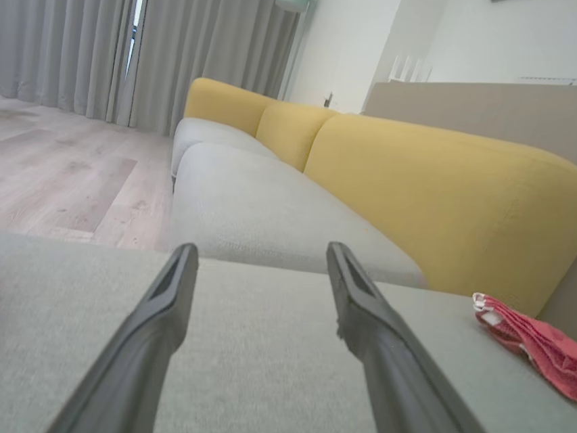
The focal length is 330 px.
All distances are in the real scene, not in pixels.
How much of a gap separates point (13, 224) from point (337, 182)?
46.20 inches

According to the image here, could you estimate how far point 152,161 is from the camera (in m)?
2.257

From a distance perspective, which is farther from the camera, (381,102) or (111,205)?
(381,102)

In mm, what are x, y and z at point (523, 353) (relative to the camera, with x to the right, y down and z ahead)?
(308, 180, 445)

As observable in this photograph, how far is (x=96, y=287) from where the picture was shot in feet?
0.958

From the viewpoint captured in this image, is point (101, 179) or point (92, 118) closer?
point (101, 179)

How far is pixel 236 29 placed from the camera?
328.1 centimetres

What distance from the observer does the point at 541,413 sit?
0.331m

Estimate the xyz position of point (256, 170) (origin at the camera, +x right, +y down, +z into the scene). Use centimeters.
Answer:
(-10.9, -15.4, 112.3)

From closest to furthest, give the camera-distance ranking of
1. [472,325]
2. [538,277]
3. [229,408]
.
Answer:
1. [229,408]
2. [472,325]
3. [538,277]

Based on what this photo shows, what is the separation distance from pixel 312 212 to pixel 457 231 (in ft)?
1.123

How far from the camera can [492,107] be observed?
3.862 feet

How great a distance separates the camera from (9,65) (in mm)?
2753

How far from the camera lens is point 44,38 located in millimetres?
2798

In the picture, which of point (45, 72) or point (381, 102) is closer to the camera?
point (381, 102)

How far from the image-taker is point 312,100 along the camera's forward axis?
2659 mm

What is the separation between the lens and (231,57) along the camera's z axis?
3.348 metres

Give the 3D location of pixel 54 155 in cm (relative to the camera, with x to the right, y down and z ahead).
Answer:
(-131.1, -34.6, 174.3)

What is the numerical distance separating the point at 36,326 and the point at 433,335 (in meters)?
0.409

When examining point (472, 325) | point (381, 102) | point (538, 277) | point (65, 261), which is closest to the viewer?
point (65, 261)

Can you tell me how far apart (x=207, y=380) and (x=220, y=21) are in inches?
143.90

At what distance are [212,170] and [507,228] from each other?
783 millimetres

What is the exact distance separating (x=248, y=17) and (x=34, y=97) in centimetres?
220.1
